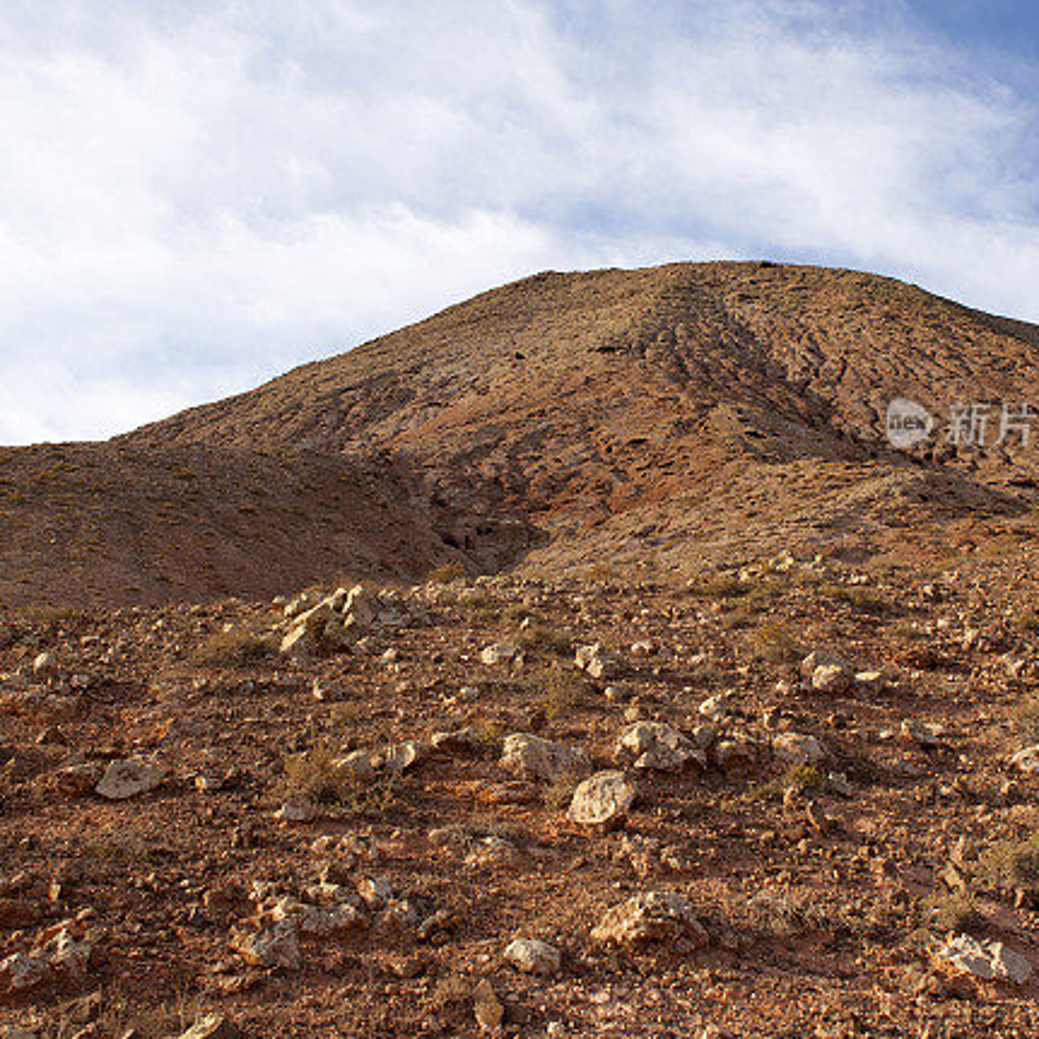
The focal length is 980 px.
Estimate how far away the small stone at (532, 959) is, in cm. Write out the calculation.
Endpoints: (503, 951), (561, 964)
True size: about 26.1 cm
Size in pixels = sqrt((561 - 503)^2 + (964 - 951)^2) = 59 px
Depth = focal length * true size / size in pixels = 980 * 26.1 / 59 = 433.5 cm
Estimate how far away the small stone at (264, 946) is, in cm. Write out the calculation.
Endpoints: (236, 946), (300, 946)
True size: about 27.3 cm
Size in pixels = 300 - 236 = 64 px
Depth = focal length * true size / size in pixels = 980 * 27.3 / 64 = 418.0 cm
